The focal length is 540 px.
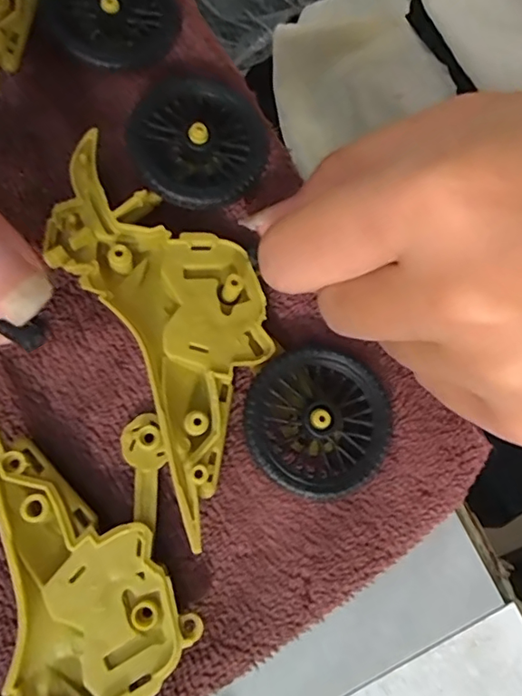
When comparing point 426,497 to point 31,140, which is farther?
point 31,140

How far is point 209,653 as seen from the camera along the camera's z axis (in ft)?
0.432

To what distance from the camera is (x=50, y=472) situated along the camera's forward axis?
13.4cm

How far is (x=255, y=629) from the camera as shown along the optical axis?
0.133 metres

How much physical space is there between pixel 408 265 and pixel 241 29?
2.880 ft

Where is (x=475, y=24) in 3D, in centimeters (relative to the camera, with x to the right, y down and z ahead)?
(8.7, -13.1, 21.8)

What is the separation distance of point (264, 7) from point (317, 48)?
0.664 m

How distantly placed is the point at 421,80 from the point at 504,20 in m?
0.057

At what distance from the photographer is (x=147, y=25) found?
16.0 cm

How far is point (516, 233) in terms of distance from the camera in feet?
0.303

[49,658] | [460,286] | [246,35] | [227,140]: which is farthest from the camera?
[246,35]

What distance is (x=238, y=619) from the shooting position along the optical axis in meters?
0.134

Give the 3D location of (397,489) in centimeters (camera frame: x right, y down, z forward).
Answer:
(3.5, 3.7, 13.9)

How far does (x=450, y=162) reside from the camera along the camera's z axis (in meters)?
0.093

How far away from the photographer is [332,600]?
0.135 m

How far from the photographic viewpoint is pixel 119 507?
0.139 m

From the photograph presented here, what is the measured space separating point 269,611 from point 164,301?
8.4 cm

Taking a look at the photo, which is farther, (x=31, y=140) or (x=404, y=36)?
(x=404, y=36)

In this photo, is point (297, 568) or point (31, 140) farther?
point (31, 140)

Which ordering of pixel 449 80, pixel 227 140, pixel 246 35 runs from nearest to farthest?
pixel 227 140 < pixel 449 80 < pixel 246 35

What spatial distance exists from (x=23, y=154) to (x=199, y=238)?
0.206 feet

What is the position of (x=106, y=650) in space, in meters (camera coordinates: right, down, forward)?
(-0.036, 0.070, 0.124)

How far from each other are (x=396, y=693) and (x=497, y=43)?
22.8 cm
